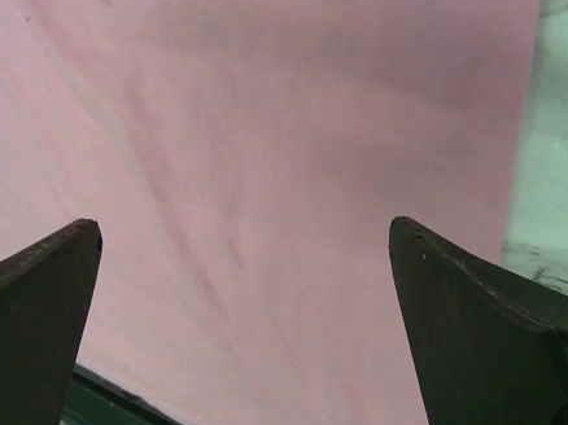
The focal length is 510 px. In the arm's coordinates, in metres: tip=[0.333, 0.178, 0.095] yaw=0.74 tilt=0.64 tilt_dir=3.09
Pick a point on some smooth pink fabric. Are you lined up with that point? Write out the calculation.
Smooth pink fabric: at (235, 44)
Spot straight below the gripper: (335, 140)
Error right in the image ~ -0.046 m
Error up in the image ~ 0.036 m
Image right, in the arm's axes = (cos(yaw), sin(yaw)) = (cos(0.74), sin(0.74)) = (0.738, 0.674)
Image up, in the arm's axes = (-sin(yaw), cos(yaw)) = (-0.674, 0.738)
Move = error right * image right + error up * image up = -0.046 * (0.738, 0.674) + 0.036 * (-0.674, 0.738) = (-0.058, -0.004) m
Target = tip + move = (0.333, 0.178) + (-0.058, -0.004) = (0.275, 0.174) m
Distance to move = sqrt((-0.058)**2 + (-0.004)**2) = 0.058 m
Lined up (within 0.02 m)? 0.058 >= 0.02, so no
